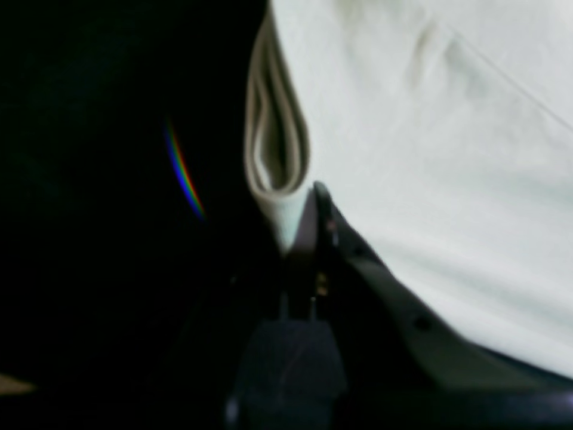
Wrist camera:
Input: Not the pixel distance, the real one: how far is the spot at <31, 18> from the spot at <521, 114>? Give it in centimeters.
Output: 19.6
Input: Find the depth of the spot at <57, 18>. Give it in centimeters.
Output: 11.4
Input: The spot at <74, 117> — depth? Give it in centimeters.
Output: 11.5
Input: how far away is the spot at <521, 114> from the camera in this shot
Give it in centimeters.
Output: 14.2
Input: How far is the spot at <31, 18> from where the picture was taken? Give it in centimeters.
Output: 11.2
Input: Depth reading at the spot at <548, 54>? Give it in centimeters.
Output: 14.5
